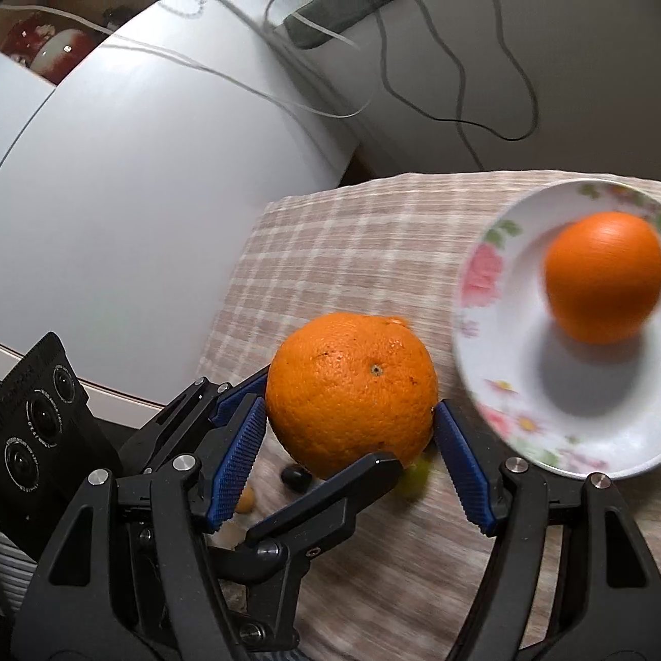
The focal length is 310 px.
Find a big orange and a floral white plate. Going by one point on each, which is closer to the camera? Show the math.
Big orange: pixel (351, 389), depth ≈ 10.5 cm
Floral white plate: pixel (580, 409), depth ≈ 13.2 cm
Depths: 10.5 < 13.2
Answer: big orange
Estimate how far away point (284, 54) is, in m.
0.411
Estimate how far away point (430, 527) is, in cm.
16.0
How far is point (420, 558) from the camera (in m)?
0.153
